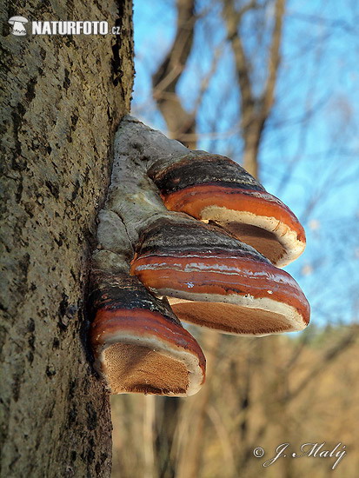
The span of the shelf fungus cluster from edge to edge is 12 centimetres.
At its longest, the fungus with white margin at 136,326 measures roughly 11 centimetres.
